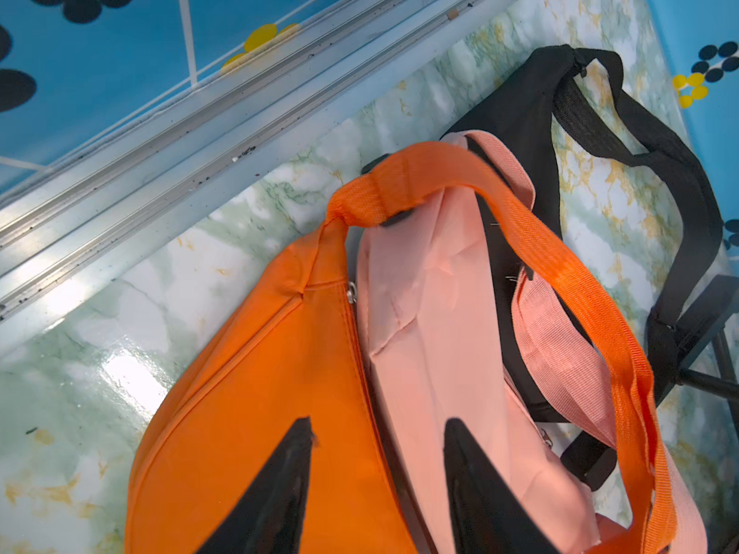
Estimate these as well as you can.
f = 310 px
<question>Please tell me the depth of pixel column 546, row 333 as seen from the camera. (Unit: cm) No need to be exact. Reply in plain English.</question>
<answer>Pixel column 546, row 333 sits about 26 cm away.</answer>
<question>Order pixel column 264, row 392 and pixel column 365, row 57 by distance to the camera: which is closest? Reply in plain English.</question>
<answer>Pixel column 264, row 392 is in front.</answer>
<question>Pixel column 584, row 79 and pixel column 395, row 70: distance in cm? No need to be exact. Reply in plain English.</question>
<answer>About 20 cm.</answer>
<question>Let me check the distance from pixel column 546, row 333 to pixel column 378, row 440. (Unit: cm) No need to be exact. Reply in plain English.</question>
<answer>The distance is about 17 cm.</answer>
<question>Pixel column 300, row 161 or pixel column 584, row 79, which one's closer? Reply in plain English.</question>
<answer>The closer one is pixel column 300, row 161.</answer>
